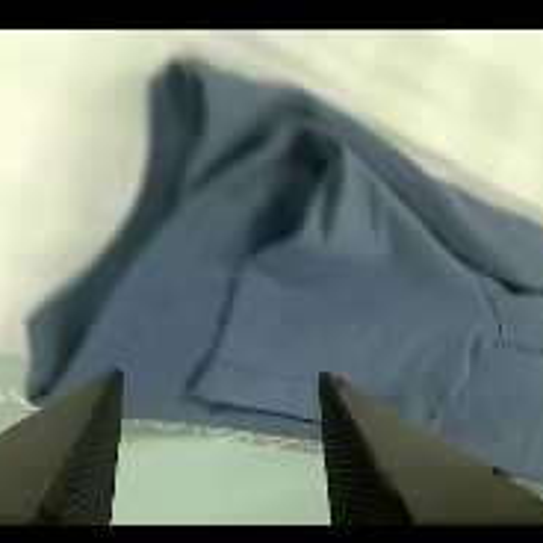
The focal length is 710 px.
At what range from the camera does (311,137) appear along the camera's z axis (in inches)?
14.50

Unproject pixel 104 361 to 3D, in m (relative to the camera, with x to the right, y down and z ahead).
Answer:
(-0.081, 0.044, 0.339)

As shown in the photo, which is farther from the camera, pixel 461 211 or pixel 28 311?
pixel 461 211

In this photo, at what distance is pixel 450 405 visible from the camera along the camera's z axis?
45.9 cm

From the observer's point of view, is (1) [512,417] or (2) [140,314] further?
(1) [512,417]

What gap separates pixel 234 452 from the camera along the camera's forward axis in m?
0.384

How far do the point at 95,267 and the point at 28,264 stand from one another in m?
0.031

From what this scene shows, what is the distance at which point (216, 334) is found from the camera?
36.8 centimetres

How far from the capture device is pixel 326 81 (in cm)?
37.6

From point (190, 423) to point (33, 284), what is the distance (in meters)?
0.112

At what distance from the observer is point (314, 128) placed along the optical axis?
1.204ft

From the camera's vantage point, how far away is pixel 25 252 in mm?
312

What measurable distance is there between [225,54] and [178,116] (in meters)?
0.041

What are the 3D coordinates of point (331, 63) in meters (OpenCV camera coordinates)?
(0.032, -0.109, 0.376)

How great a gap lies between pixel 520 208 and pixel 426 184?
85mm

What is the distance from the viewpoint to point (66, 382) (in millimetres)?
330

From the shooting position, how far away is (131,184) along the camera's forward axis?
0.331 m

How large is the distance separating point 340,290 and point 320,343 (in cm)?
3.2

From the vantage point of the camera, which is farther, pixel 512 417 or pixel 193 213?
pixel 512 417

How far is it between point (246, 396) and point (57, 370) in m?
0.105

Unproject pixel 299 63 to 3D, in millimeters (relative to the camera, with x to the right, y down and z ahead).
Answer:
(14, -106, 366)
